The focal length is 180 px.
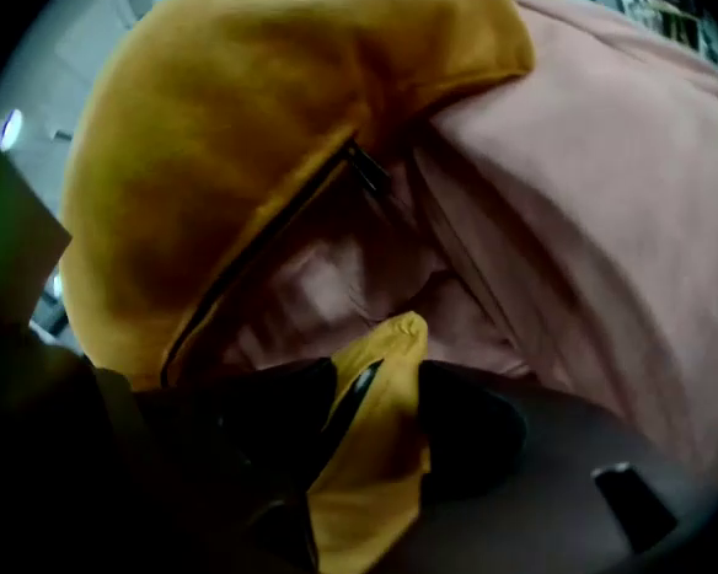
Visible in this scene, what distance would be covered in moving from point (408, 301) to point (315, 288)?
0.424ft

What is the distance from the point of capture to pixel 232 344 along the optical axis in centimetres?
30.8

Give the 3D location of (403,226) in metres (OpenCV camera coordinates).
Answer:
(0.049, -0.067, 0.195)

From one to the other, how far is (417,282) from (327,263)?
120 millimetres

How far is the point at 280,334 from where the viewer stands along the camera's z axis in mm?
283

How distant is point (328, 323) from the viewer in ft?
0.85

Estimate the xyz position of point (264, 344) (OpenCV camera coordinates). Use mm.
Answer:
(-158, 98, 292)

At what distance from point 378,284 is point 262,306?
192mm

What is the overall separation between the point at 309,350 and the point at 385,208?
22.8cm

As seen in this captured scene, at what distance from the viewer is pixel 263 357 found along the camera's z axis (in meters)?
0.29

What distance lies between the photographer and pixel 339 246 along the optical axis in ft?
0.76

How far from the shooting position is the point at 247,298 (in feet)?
0.94

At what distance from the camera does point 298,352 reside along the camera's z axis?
27.9 centimetres

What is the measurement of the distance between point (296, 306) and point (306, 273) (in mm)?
52

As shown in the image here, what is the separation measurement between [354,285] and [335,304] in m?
0.04

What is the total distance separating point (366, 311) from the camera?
23.8 centimetres

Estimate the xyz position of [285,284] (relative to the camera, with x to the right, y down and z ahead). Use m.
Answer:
(-0.110, -0.003, 0.271)

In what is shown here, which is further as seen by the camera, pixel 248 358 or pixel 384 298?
pixel 248 358

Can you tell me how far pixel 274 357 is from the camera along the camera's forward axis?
29.0cm
